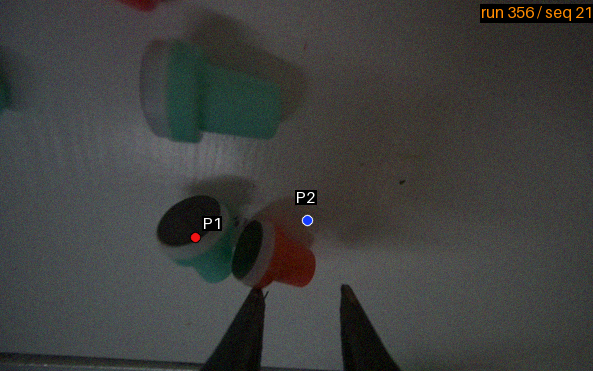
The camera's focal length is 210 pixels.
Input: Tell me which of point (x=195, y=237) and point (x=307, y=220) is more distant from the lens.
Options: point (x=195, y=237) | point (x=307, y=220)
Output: point (x=307, y=220)
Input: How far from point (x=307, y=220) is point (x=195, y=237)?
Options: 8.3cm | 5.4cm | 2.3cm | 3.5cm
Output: 5.4cm
